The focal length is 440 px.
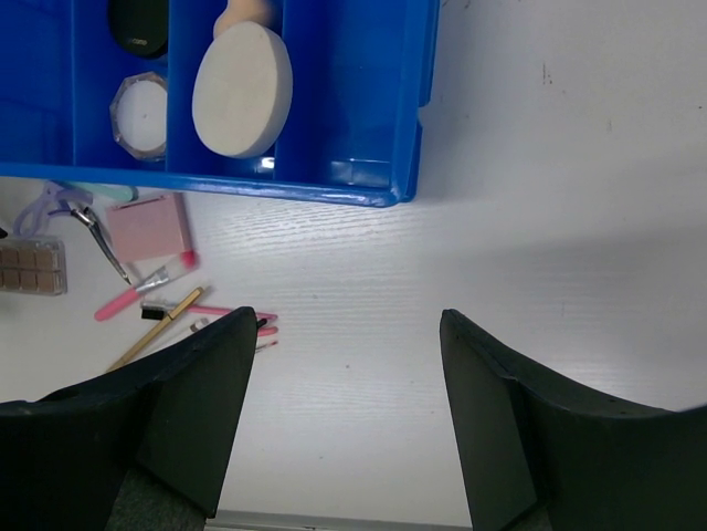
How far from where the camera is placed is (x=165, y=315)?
387 mm

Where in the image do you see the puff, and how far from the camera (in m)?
[242, 92], 0.277 m

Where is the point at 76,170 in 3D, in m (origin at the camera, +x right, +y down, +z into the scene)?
(-0.197, -0.063, 0.295)

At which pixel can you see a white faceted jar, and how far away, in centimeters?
(141, 114), 33.6 centimeters

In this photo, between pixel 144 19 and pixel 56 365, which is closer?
pixel 144 19

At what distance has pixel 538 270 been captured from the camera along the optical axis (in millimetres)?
309

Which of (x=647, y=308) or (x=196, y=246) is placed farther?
(x=196, y=246)

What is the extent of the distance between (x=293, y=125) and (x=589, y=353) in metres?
0.262

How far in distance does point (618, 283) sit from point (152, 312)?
37.8 cm

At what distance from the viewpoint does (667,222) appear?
11.21 inches

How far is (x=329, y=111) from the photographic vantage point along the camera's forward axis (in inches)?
12.94

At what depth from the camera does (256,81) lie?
26.9 centimetres

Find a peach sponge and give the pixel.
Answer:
[245,9]

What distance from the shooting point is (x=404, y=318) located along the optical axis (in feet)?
1.105

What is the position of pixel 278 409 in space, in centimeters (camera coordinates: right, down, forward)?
(-7.3, 12.7, 37.4)

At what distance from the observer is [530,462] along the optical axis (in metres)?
0.068

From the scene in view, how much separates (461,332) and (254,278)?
10.73 inches

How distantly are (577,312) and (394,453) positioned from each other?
18.0cm

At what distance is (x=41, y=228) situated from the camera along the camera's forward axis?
41.3 centimetres
